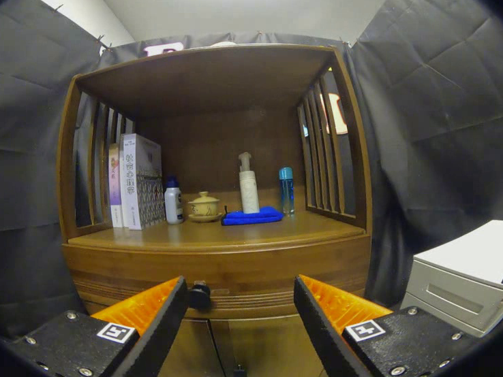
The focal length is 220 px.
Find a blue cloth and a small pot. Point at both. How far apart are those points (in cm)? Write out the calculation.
Blue cloth: pixel (268, 216), depth ~ 49.1 cm
Small pot: pixel (204, 205), depth ~ 53.5 cm
Difference in the image plane ~ 15.2 cm
Depth difference = 53.5 - 49.1 = 4.4 cm
Total distance = sqrt(difference in the image plane**2 + depth difference**2) = sqrt(15.2**2 + 4.4**2) = 15.8 cm
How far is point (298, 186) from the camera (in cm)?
65.9
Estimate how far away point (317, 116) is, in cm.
48.6
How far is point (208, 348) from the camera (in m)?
0.297
